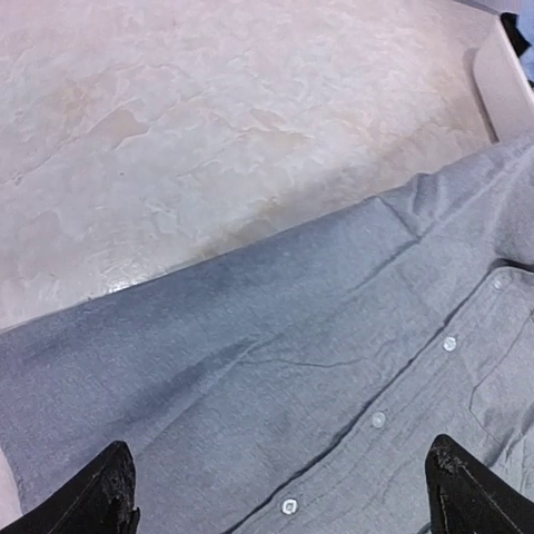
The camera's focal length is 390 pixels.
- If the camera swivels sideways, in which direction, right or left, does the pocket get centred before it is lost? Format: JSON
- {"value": "right"}
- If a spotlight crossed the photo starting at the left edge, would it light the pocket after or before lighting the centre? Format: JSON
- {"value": "after"}
